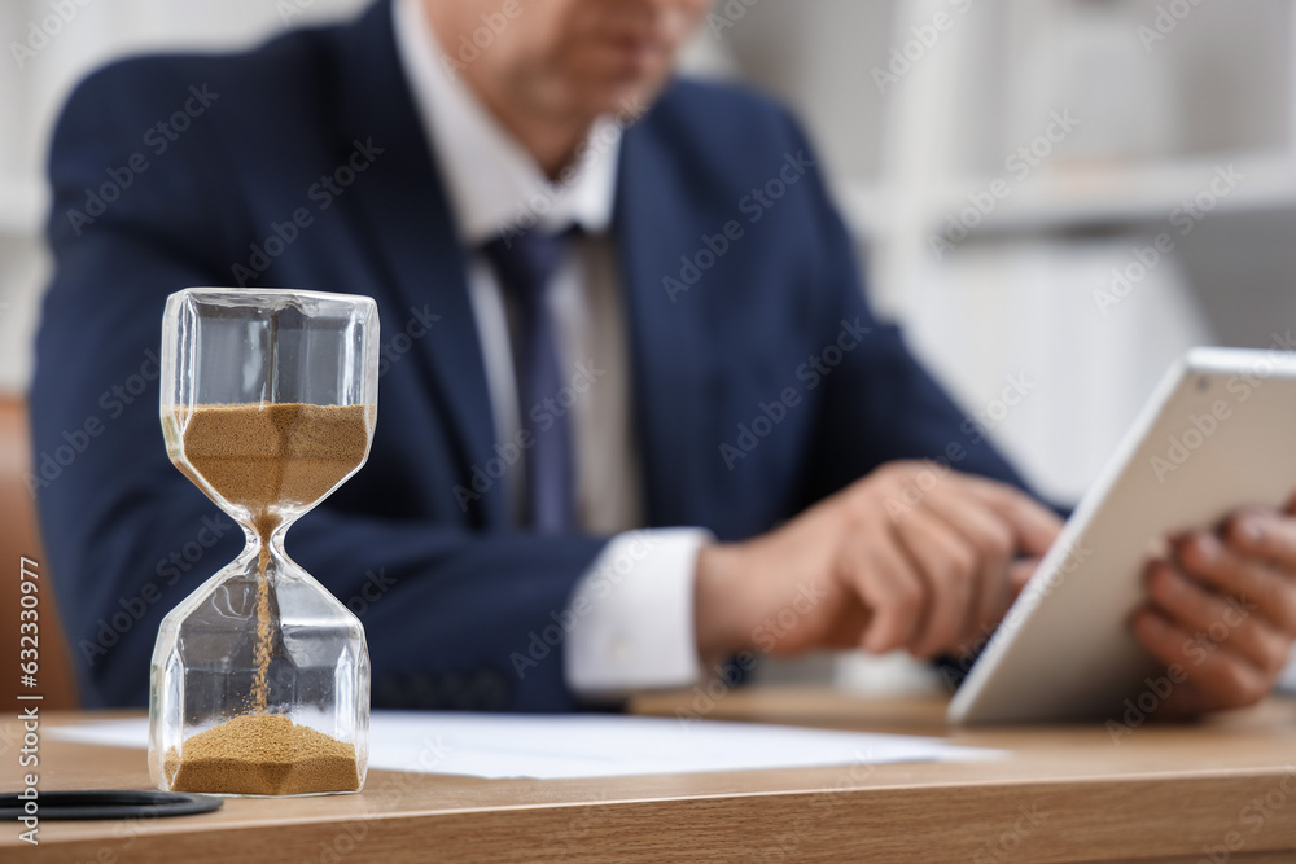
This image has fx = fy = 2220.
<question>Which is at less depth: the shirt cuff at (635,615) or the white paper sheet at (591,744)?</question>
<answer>It looks like the white paper sheet is nearer.</answer>
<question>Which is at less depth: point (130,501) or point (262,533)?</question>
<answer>It looks like point (262,533) is nearer.</answer>
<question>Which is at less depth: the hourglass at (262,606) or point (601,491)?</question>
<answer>It looks like the hourglass at (262,606) is nearer.</answer>
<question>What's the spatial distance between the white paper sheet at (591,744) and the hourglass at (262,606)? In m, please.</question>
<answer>0.15 meters or so.</answer>
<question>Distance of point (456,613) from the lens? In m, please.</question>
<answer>The camera is 0.95 meters from point (456,613).</answer>
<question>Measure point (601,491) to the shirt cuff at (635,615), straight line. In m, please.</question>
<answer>My estimate is 0.33 meters.</answer>
